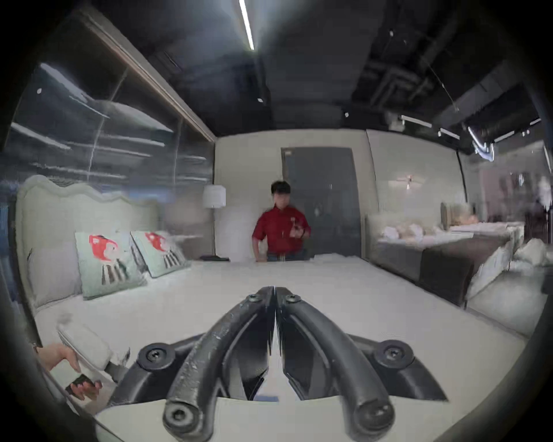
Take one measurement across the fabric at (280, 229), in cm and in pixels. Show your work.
Real span ~ 53.5 cm
Opposite edges: (264, 212), (300, 249)
Span in pixels = sqrt((300 - 264)**2 + (249 - 212)**2) = 52 px
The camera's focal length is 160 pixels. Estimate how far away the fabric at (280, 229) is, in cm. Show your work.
Distance = focal length * real span / span in pixels = 160 * 53.5 / 52 = 164.6 cm
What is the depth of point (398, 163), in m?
2.770
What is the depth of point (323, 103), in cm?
220.2
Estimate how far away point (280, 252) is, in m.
1.616
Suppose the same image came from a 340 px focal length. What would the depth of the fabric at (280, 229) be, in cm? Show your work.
Distance = focal length * real span / span in pixels = 340 * 53.5 / 52 = 349.8 cm
